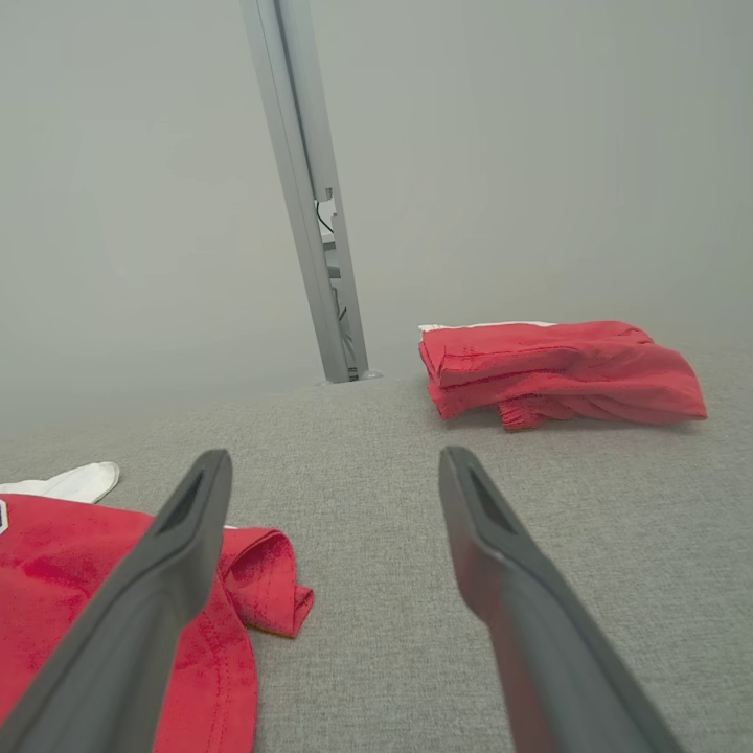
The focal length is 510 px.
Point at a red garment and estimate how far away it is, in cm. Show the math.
Position in the image: (558, 372)
Opposite edges: (430, 379), (691, 370)
Size in pixels = sqrt((691 - 430)**2 + (379 - 370)**2) = 261 px
Real size ~ 15.6 cm
Distance from the camera = focal length * real size / size in pixels = 510 * 15.6 / 261 = 30.5 cm
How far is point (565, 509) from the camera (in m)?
0.26
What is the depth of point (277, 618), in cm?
21.8
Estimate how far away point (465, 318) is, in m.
0.72
